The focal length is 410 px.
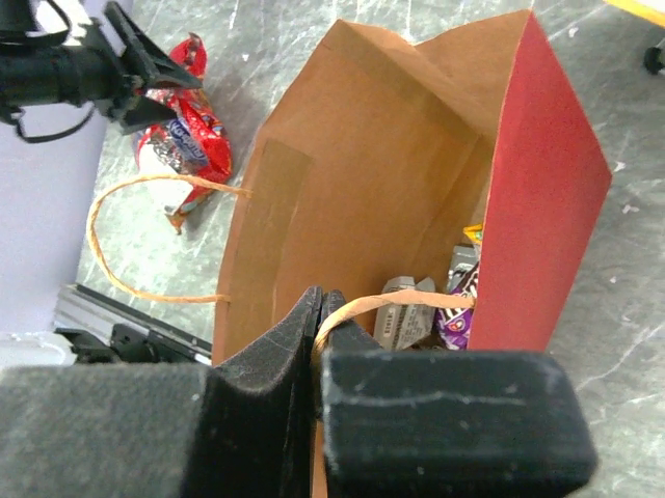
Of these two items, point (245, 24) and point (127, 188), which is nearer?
point (245, 24)

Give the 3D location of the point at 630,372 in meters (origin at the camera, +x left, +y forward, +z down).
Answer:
(-0.261, 0.363, 0.114)

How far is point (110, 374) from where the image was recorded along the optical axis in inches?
1.59

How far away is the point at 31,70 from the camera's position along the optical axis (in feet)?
1.259

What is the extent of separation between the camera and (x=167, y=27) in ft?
2.342

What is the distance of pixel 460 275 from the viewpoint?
1.416ft

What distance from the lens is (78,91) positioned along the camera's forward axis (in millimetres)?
425

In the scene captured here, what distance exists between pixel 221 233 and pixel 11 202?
0.405 metres

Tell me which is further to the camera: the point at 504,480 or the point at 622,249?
the point at 622,249

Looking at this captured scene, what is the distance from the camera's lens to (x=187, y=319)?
630 millimetres

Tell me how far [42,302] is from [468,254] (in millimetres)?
788

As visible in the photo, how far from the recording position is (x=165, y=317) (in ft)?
2.145

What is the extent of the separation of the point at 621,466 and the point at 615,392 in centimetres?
6.4

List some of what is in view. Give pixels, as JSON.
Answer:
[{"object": "paper bag", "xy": [364, 176]}]

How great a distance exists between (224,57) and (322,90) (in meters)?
0.454

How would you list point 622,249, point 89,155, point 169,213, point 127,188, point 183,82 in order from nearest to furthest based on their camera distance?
point 622,249, point 183,82, point 169,213, point 127,188, point 89,155

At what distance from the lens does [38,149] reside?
71.7 cm

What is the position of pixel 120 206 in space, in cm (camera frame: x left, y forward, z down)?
(39.9, 73.5, -7.1)
